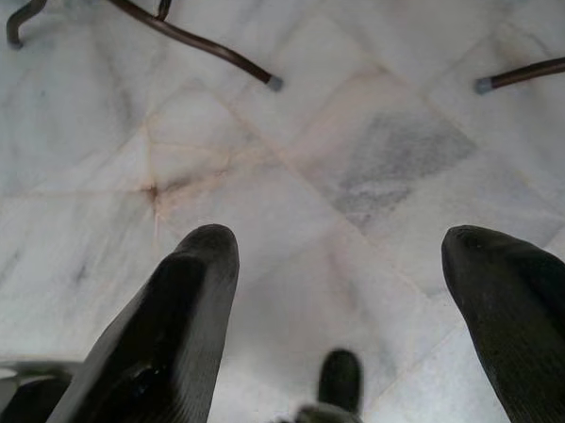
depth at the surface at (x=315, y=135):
27.4 in
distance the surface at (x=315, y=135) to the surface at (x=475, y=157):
11.0 in
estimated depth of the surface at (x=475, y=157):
25.3 in
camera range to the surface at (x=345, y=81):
28.0 in
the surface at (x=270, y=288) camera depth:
26.0 in
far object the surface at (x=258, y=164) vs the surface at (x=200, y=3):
the surface at (x=200, y=3)
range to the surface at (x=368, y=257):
25.2 in
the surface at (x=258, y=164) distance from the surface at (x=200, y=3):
15.7 in
